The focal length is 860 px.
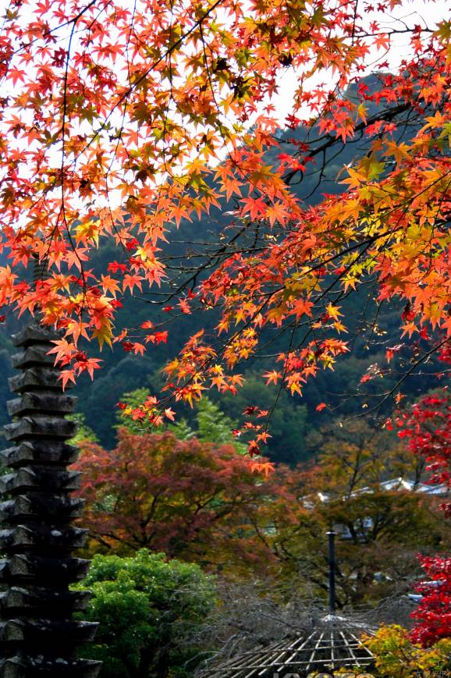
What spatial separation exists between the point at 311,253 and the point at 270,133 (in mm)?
779

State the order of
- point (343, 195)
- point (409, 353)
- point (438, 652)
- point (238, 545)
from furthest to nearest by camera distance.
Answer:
point (409, 353), point (238, 545), point (438, 652), point (343, 195)

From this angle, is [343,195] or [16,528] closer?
[343,195]

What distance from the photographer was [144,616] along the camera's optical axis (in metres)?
13.4

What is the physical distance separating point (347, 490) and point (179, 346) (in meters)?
19.3

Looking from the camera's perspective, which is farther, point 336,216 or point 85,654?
point 85,654

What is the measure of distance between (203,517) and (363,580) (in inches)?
149

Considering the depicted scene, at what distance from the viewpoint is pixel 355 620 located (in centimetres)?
1090

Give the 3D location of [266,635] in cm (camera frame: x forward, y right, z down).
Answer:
(1100, 52, 376)

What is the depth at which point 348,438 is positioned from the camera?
2793 centimetres

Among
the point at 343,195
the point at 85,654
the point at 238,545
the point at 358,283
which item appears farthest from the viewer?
the point at 238,545

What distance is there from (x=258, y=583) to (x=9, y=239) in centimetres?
1115

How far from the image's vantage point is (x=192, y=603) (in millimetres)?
13778

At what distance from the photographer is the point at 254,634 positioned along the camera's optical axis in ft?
36.4

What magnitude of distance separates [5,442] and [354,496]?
2121 cm

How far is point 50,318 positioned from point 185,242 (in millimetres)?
1709

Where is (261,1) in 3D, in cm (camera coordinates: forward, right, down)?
(469, 20, -184)

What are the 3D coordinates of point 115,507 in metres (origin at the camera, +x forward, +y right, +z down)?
(17.50, -2.23, 3.41)

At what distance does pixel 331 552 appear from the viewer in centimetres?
1158

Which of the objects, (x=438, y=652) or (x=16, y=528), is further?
(x=438, y=652)

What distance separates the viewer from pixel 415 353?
686cm

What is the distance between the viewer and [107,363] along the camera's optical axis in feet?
130

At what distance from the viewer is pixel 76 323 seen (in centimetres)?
446
